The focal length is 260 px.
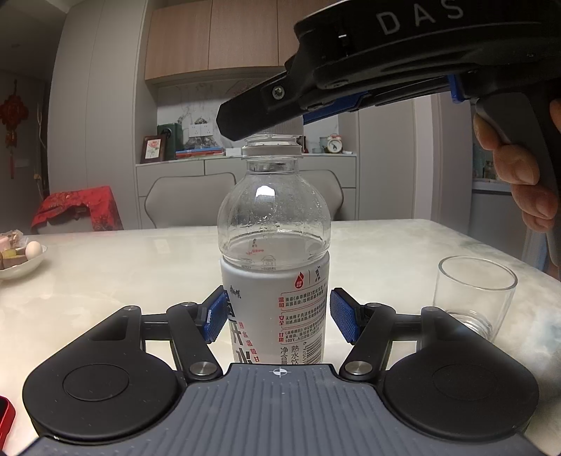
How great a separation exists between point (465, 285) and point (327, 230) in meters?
0.116

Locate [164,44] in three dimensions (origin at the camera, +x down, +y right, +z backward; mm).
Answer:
(-1147, -726, -1203)

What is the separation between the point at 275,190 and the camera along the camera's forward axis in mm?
118

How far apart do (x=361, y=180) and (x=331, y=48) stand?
56.57 inches

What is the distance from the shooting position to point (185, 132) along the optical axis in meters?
1.595

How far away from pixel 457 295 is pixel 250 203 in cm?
15.8

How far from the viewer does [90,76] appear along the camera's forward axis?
1.109 metres

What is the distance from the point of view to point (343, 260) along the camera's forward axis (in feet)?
1.422

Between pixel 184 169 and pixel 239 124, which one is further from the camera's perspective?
pixel 184 169

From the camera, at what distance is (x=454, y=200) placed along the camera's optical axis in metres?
1.217

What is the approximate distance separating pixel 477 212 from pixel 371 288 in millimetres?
1592

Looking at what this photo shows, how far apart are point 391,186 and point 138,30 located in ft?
6.046

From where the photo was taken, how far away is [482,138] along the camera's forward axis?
86 millimetres

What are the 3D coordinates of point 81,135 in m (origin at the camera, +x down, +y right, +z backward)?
(-0.586, -1.246, -1.201)

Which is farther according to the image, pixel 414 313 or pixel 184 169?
pixel 184 169

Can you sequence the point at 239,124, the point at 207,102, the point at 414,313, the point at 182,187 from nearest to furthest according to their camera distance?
the point at 239,124, the point at 414,313, the point at 182,187, the point at 207,102

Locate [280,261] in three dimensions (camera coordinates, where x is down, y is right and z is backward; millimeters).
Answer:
(13, -1, -113)

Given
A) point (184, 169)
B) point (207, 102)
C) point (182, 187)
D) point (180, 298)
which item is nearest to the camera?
point (180, 298)

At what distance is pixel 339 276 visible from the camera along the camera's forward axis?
371 mm

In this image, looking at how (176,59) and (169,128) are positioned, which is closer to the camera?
(176,59)

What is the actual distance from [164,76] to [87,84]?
538 millimetres

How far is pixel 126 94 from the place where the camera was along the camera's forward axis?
3.882 ft

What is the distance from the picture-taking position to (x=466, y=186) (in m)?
1.202
